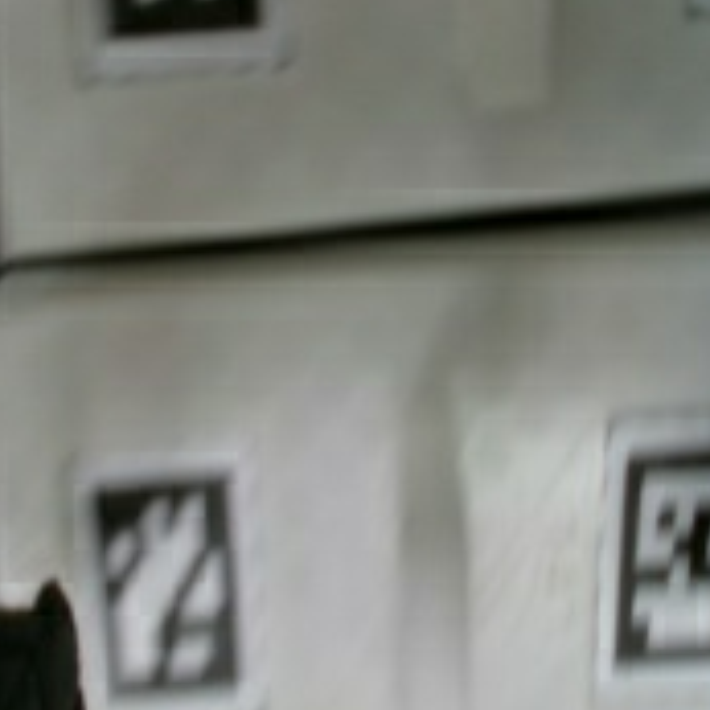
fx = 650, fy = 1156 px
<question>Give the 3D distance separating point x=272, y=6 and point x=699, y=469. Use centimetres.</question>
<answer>It's about 6.8 centimetres.</answer>
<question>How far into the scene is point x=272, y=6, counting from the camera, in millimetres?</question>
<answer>About 80 millimetres.</answer>
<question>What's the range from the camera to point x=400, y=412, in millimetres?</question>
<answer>I'd say 90 millimetres.</answer>
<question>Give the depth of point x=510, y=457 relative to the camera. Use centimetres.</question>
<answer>9.0 centimetres from the camera.</answer>
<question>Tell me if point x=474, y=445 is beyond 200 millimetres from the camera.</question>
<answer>Nope</answer>
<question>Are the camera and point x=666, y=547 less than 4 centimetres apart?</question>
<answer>Nope</answer>
